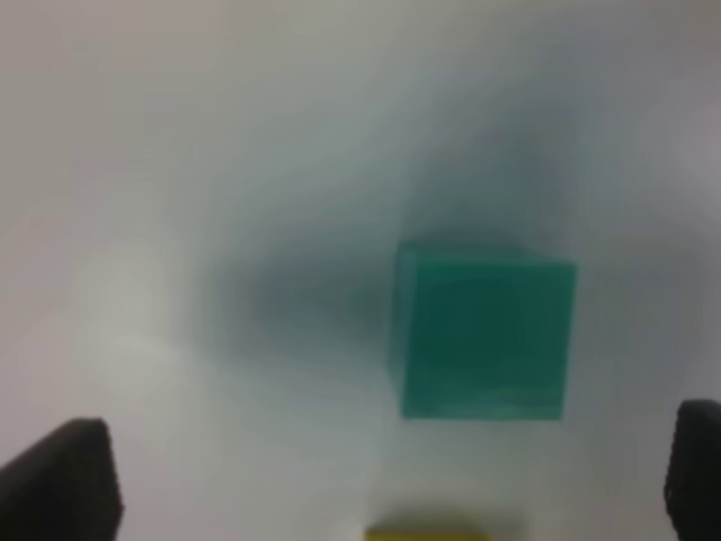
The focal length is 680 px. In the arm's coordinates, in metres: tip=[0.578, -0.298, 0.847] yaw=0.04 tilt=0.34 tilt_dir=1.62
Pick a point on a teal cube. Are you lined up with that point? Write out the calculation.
Teal cube: pixel (481, 333)
Spot straight below the gripper: (362, 359)
Error right in the image ≈ 0.028 m
Error up in the image ≈ 0.013 m
Image right, in the arm's axes = (cos(yaw), sin(yaw)) = (cos(0.04), sin(0.04)) = (0.999, 0.040)
Image up, in the arm's axes = (-sin(yaw), cos(yaw)) = (-0.040, 0.999)
Move = error right × image right + error up × image up = 0.028 × (0.999, 0.040) + 0.013 × (-0.040, 0.999) = (0.027, 0.014) m
Target = tip + move = (0.578, -0.298) + (0.027, 0.014) = (0.605, -0.284) m
Distance to move = √(0.027² + 0.014²) = 0.030 m
Lined up (within 0.02 m)? 0.030 ≥ 0.02, so no
